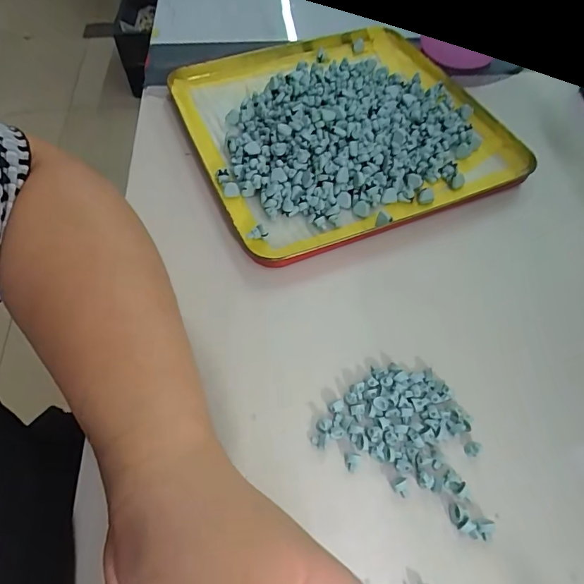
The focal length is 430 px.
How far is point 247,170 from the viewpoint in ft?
1.072

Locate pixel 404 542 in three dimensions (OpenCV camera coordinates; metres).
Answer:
(0.054, 0.120, 0.208)

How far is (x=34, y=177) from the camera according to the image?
23.3cm

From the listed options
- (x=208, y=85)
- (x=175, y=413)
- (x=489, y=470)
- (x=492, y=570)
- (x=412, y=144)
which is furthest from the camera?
(x=208, y=85)

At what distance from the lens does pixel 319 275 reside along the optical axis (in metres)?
0.291

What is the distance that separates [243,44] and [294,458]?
0.436 meters

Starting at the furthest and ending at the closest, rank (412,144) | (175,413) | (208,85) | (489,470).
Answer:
1. (208,85)
2. (412,144)
3. (489,470)
4. (175,413)

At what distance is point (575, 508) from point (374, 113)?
298mm

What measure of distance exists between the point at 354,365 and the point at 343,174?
0.462 ft

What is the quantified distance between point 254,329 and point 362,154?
158 millimetres

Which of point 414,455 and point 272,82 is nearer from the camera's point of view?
point 414,455

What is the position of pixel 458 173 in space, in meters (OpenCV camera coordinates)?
(0.129, -0.092, 0.336)

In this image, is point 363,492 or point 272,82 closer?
point 363,492

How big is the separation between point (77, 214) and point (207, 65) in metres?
0.242

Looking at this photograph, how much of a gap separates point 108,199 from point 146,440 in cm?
14.5

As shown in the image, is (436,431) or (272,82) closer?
(436,431)

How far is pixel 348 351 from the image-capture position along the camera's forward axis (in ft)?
0.846

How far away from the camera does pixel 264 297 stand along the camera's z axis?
0.933 feet

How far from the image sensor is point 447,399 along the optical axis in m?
0.242

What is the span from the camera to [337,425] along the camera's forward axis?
0.233 m

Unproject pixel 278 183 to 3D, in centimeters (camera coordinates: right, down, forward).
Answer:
(-1.0, -7.9, 31.3)

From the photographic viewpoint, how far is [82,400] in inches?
6.62

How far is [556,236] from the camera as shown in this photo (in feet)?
1.062
